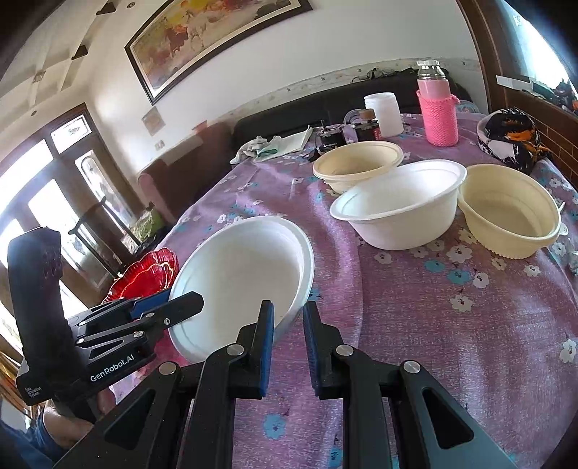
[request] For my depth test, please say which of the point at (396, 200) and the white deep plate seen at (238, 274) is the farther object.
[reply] the point at (396, 200)
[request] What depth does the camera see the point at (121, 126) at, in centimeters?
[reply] 208.1 cm
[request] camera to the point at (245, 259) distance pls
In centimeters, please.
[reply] 20.0 cm
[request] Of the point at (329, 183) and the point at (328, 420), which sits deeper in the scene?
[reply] the point at (329, 183)
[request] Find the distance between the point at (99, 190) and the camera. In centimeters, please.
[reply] 231.2 cm
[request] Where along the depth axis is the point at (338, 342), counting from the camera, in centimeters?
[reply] 8.5 cm
